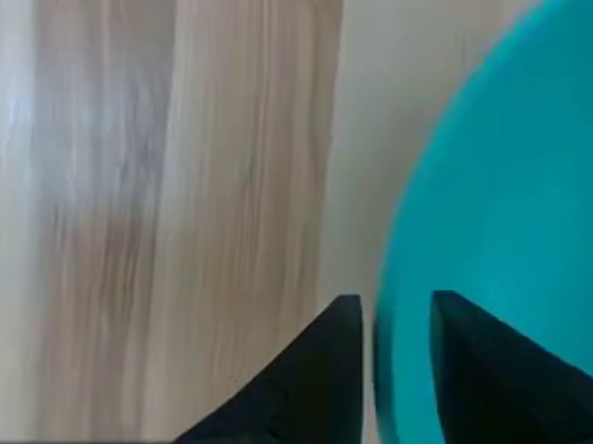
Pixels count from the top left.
Find the depth of the worktop seen at (60, 148). ~16.6 cm
Now determine: the spot at (507, 143) or the spot at (151, 408), which is farther from the camera? the spot at (151, 408)
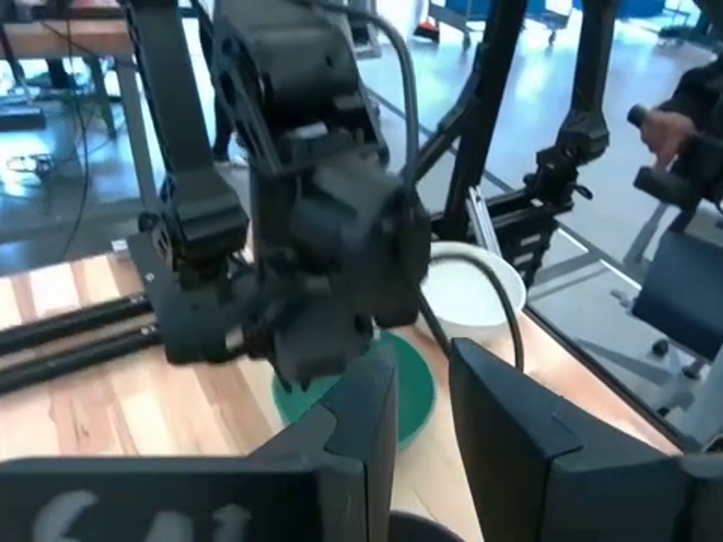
Find the depth of the spot at (291, 262). ~30.8 cm
Now determine: the spot at (671, 32) or the spot at (173, 155), which is farther from the camera? the spot at (671, 32)
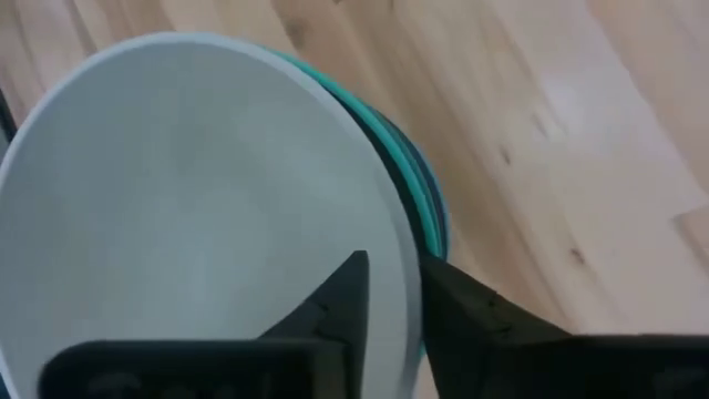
Find the depth of the white bowl seen at (201, 211). ~15.8 cm
Now determine: the spot at (623, 214) or the spot at (495, 356), which is farther from the camera? the spot at (623, 214)
